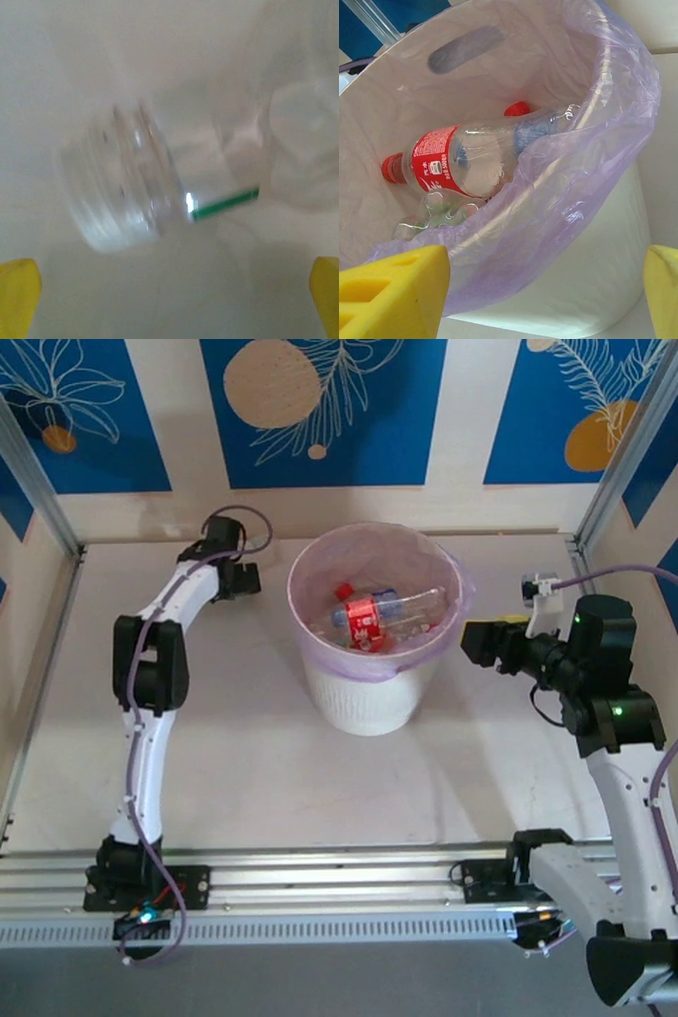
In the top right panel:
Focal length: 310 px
Q: fingertip offset to the white purple-lined bin located at 607,276 in gripper frame, in inches? Roughly is fine.
Answer:
2in right / 5in down / 4in forward
